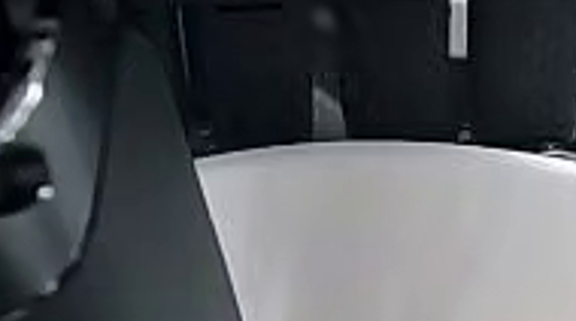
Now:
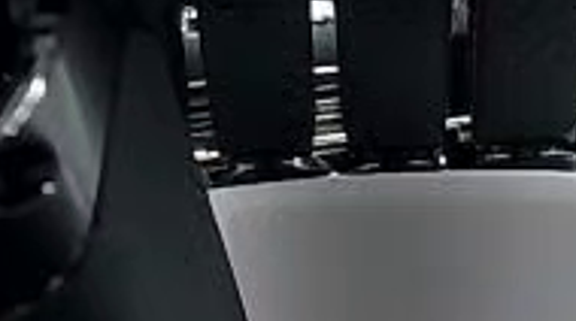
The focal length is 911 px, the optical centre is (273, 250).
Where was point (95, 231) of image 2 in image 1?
on the gripper
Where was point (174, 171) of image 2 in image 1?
on the gripper
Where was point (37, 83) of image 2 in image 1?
on the gripper
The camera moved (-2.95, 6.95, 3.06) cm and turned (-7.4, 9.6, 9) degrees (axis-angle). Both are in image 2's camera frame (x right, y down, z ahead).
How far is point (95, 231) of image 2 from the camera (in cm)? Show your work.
Same point in image 1: it moves with the camera, so can't triangulate
Depth by eye ≈ 5.9 cm
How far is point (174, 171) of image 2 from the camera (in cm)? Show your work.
Same point in image 1: it moves with the camera, so can't triangulate
Depth by eye ≈ 7.0 cm
